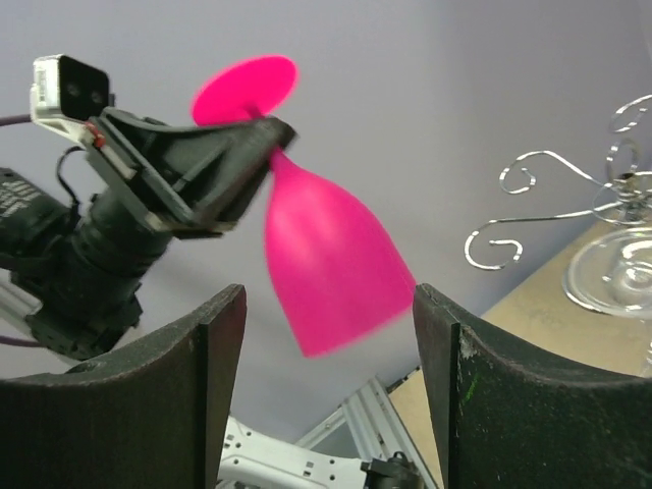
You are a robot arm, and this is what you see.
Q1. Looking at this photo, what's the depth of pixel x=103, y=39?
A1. 53.8 cm

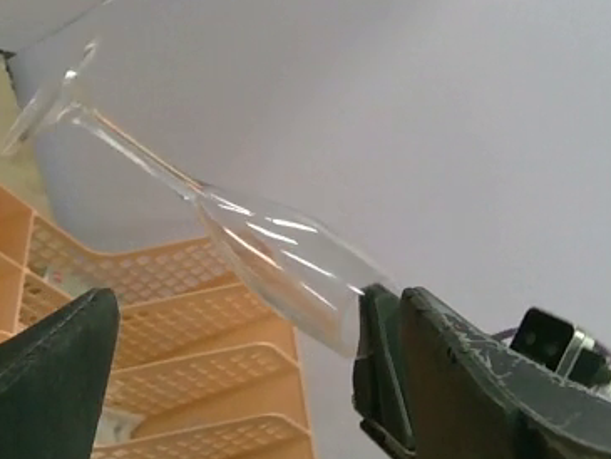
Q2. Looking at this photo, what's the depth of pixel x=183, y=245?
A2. 81.1 cm

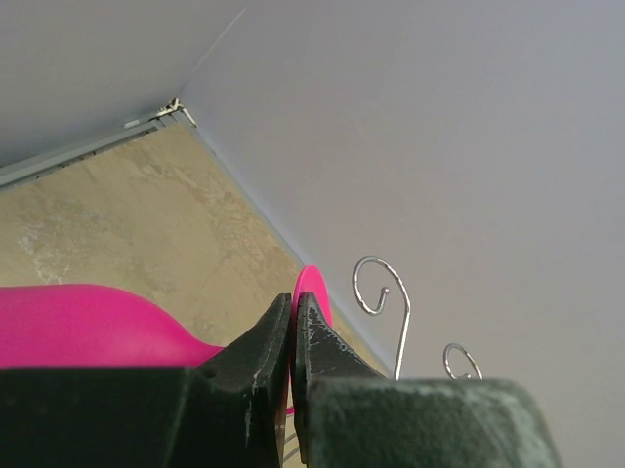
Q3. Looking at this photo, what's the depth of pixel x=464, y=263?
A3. 62.7 cm

